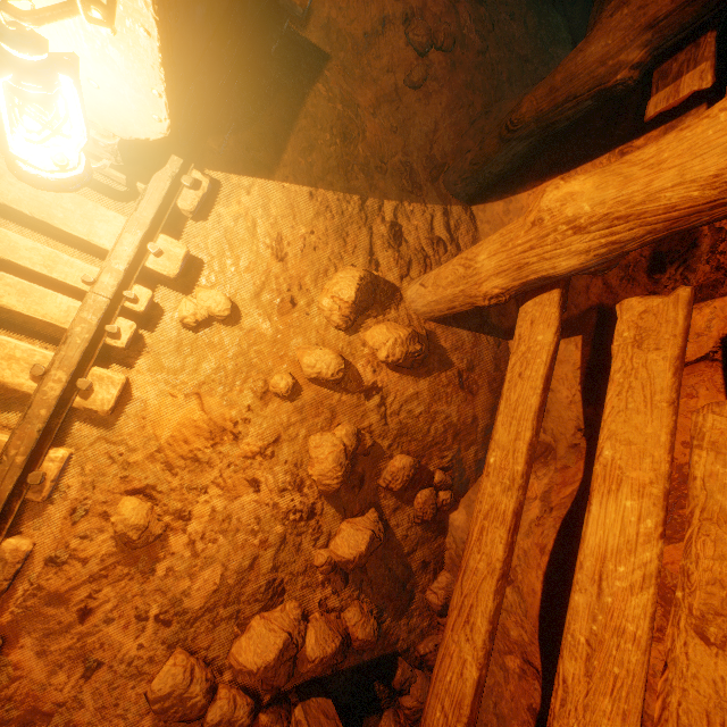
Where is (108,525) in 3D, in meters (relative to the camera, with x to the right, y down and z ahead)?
(-1.27, 0.80, 1.81)

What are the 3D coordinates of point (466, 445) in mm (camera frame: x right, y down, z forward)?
(763, 612, 2699)

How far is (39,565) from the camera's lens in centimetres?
169

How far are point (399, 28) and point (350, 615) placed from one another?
13.7 ft

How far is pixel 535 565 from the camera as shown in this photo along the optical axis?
2.05 metres

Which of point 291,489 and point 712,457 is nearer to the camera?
point 712,457

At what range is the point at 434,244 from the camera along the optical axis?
2869 millimetres

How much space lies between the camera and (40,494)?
1667mm

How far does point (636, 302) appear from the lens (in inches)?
57.4

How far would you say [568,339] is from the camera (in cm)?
237

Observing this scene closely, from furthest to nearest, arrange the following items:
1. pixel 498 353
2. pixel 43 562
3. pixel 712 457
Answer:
1. pixel 498 353
2. pixel 43 562
3. pixel 712 457

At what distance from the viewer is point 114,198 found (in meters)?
2.03

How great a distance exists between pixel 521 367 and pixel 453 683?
1.41 meters

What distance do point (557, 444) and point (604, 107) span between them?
2170mm

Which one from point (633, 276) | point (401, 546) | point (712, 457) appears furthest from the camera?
point (401, 546)

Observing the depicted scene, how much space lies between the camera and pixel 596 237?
145cm

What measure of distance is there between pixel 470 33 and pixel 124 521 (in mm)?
4348

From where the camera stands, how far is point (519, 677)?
2.06 meters

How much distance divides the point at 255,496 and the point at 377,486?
0.85 meters

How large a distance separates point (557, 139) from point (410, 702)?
150 inches

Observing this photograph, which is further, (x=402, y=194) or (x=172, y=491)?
(x=402, y=194)

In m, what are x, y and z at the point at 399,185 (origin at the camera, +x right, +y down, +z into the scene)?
(0.28, -1.37, 2.80)
